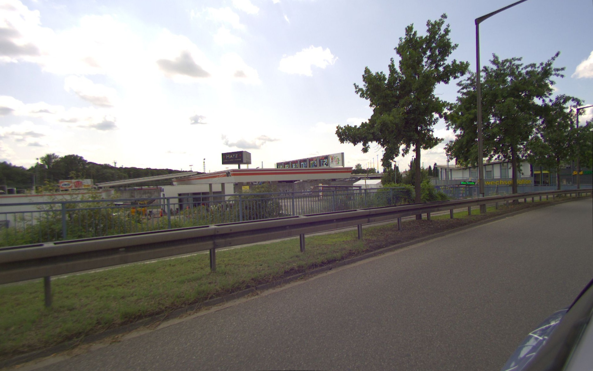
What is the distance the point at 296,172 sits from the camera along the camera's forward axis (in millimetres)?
21173

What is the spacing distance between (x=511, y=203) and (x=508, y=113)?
17.0ft

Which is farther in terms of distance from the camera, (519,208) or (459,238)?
(519,208)

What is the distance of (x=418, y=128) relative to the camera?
10.5 metres

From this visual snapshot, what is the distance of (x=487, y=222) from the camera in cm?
1115

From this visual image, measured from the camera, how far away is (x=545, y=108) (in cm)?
1811

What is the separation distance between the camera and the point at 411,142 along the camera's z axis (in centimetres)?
1050

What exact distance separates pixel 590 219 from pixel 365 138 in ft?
34.9

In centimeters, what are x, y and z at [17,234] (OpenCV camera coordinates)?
(-582, 107, 648)

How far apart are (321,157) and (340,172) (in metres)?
3.41

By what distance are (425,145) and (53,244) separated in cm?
1207

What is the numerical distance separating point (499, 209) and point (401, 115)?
8985mm

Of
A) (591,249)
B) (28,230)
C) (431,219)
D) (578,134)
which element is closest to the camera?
(28,230)

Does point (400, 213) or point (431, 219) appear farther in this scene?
point (431, 219)

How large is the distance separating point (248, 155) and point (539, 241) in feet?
90.0

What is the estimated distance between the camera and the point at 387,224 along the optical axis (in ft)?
33.1

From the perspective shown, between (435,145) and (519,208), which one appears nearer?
(435,145)

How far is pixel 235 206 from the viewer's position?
1090 centimetres

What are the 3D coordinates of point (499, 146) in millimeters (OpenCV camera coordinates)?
(11888, -1984, 17589)

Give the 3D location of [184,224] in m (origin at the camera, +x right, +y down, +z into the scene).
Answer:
(-2.81, 1.06, 7.94)

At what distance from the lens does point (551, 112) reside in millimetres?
17904

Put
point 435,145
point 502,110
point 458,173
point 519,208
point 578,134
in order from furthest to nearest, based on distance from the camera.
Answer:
point 458,173
point 578,134
point 502,110
point 519,208
point 435,145

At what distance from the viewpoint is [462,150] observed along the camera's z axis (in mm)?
20011
